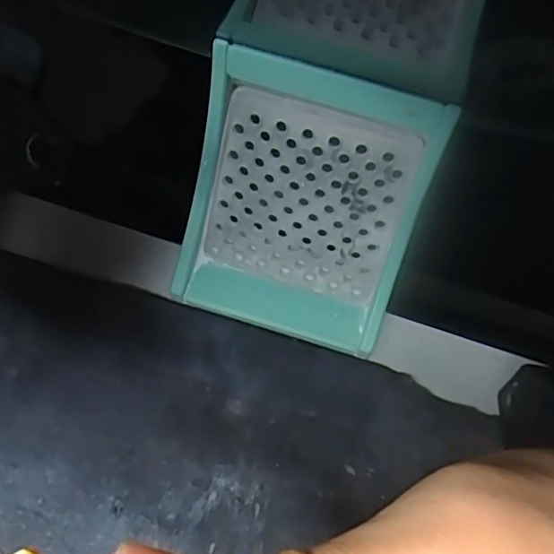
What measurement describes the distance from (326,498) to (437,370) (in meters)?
0.071

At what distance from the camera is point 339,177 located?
190 millimetres

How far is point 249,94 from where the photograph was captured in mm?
182

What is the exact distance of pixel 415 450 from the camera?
19.2 cm

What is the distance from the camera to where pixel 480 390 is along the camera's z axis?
0.707 ft

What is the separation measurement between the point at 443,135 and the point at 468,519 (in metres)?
0.117

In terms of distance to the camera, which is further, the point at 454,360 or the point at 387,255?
the point at 454,360

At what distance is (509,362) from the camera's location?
20.8 cm

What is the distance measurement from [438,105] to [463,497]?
113 mm

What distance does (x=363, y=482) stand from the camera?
0.616 ft

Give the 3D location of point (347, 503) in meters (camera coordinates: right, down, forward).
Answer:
(0.023, 0.073, 0.184)

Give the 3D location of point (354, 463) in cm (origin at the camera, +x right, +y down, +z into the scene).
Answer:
(2.6, 6.2, 19.0)

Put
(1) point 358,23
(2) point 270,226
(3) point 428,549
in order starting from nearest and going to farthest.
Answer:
(3) point 428,549, (1) point 358,23, (2) point 270,226

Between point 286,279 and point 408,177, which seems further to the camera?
point 286,279

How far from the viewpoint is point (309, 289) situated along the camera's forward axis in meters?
0.210

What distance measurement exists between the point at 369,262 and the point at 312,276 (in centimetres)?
2.1

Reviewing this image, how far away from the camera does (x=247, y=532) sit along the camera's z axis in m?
0.181

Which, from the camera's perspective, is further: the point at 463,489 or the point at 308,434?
the point at 308,434

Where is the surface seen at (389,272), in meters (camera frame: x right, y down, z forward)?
(0.039, -0.002, 0.197)

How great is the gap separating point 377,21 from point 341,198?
5.6 centimetres

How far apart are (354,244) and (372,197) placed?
0.018 m

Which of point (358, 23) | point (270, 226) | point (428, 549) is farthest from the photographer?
point (270, 226)

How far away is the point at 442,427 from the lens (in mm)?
195
